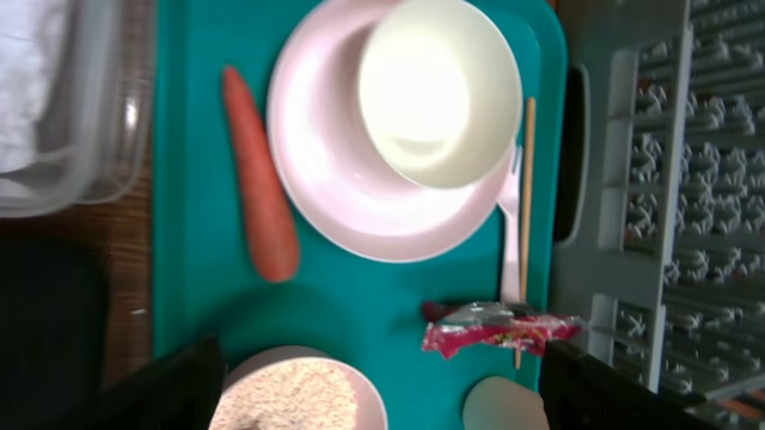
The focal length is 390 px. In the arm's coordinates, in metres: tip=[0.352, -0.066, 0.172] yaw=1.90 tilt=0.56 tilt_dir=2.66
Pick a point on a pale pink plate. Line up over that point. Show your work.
Pale pink plate: at (397, 221)
Where the gripper would land: (278, 253)
Gap right in the picture ≈ 0.088 m
Gap up in the picture ≈ 0.015 m
Picture right, in the arm's axes = (cos(yaw), sin(yaw)) = (cos(1.90), sin(1.90)) = (-0.323, 0.946)
Picture up, in the arm's axes = (-sin(yaw), cos(yaw)) = (-0.946, -0.323)
Move = gap right * picture right + gap up * picture up = 0.088 * (-0.323, 0.946) + 0.015 * (-0.946, -0.323) = (-0.043, 0.078) m
New position = tip + move = (0.352, -0.066) + (-0.043, 0.078) = (0.309, 0.012) m
Distance to move = sqrt((-0.043)^2 + 0.078^2) = 0.089 m
Lined up already (within 0.02 m)? 0.089 >= 0.02, so no
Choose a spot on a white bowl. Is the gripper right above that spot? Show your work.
White bowl: at (439, 77)
Where the gripper would land: (278, 253)
Gap right in the picture ≈ 0.119 m
Gap up in the picture ≈ 0.121 m
Picture right, in the arm's axes = (cos(yaw), sin(yaw)) = (cos(1.90), sin(1.90)) = (-0.323, 0.946)
Picture up, in the arm's axes = (-sin(yaw), cos(yaw)) = (-0.946, -0.323)
Move = gap right * picture right + gap up * picture up = 0.119 * (-0.323, 0.946) + 0.121 * (-0.946, -0.323) = (-0.153, 0.073) m
New position = tip + move = (0.352, -0.066) + (-0.153, 0.073) = (0.199, 0.007) m
Distance to move = sqrt((-0.153)^2 + 0.073^2) = 0.170 m
Lined up (within 0.02 m)? 0.170 >= 0.02, so no
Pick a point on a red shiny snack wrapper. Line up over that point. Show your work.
Red shiny snack wrapper: at (503, 324)
Where the gripper would land: (278, 253)
Gap right in the picture ≈ 0.151 m
Gap up in the picture ≈ -0.056 m
Picture right, in the arm's axes = (cos(yaw), sin(yaw)) = (cos(1.90), sin(1.90)) = (-0.323, 0.946)
Picture up, in the arm's axes = (-sin(yaw), cos(yaw)) = (-0.946, -0.323)
Move = gap right * picture right + gap up * picture up = 0.151 * (-0.323, 0.946) + (-0.056) * (-0.946, -0.323) = (0.004, 0.161) m
New position = tip + move = (0.352, -0.066) + (0.004, 0.161) = (0.356, 0.095) m
Distance to move = sqrt(0.004^2 + 0.161^2) = 0.161 m
Lined up already (within 0.02 m)? 0.161 >= 0.02, so no
